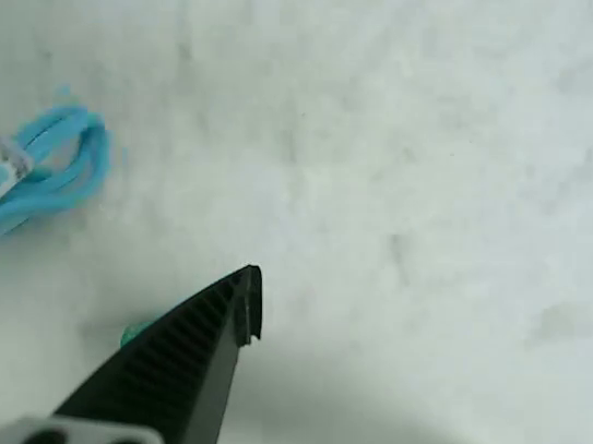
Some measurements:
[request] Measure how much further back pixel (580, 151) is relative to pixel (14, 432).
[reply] by 135 mm
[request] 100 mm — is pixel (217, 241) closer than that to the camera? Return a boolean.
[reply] False
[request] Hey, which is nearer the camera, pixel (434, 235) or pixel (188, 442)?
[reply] Pixel (188, 442) is nearer the lens.
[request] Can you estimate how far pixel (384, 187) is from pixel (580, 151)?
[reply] roughly 82 mm
